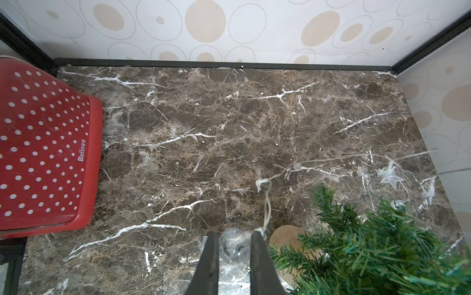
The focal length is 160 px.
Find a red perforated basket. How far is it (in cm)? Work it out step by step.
Position in the image: (49, 117)
Edge pixels: (51, 75), (51, 232)
Size in pixels = 232 - 75 = 157 px
True size ≈ 27.2 cm
Depth = focal length × true size / size in pixels = 160 × 27.2 / 157 = 27.7 cm
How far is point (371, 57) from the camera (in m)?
0.616
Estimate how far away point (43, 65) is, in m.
0.437
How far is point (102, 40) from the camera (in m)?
0.428
